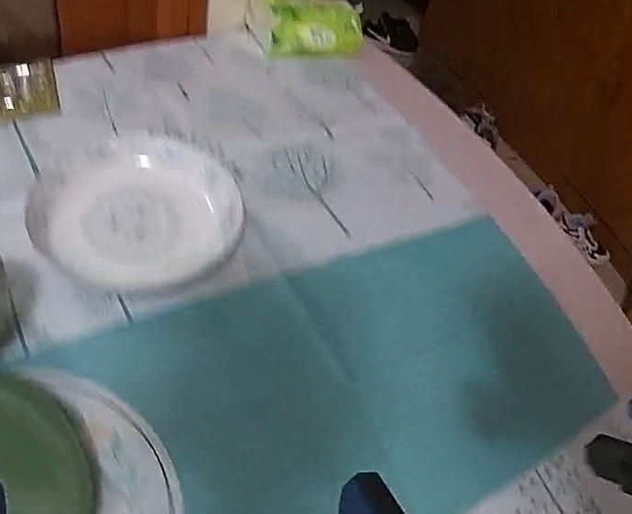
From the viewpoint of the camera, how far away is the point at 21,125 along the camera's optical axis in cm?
50.5

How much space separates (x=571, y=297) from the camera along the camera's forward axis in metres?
0.53

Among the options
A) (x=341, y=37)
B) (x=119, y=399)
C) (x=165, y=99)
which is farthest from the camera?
(x=341, y=37)

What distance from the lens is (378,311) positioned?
0.45m

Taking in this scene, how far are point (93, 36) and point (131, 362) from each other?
0.46 m

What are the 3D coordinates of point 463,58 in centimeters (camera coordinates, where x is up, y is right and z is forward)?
(78.3, 61.7, 210.1)

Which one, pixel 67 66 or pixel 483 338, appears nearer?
pixel 483 338

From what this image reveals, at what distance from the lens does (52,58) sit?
0.62 metres

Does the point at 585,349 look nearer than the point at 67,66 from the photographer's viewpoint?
Yes

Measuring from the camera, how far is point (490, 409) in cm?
42.2

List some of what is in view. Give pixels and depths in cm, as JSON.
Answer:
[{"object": "white deep plate", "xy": [136, 220], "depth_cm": 45.0}]

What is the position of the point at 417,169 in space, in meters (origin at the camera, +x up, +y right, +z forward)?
(0.092, 0.109, 0.591)

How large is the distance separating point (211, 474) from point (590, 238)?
179.8 cm

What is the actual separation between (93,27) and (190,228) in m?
0.34

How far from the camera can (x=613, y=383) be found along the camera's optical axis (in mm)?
476

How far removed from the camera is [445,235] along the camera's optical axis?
1.750 feet

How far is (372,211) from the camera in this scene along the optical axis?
530 mm

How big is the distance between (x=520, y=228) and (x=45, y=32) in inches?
23.07
